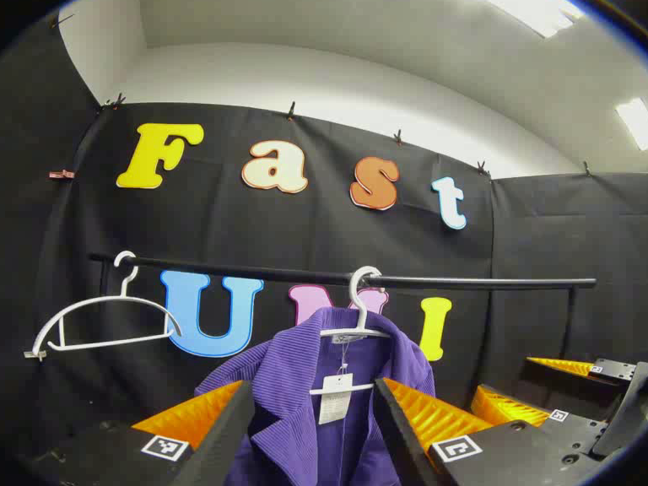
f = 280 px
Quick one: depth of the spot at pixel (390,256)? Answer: Looks like 95.7 centimeters.
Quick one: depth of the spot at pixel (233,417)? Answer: Looks like 9.5 centimeters.
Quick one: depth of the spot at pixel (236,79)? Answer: Looks like 114.6 centimeters.
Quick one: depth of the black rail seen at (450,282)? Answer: Looks like 32.3 centimeters.
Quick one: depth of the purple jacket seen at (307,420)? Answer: Looks like 24.6 centimeters.
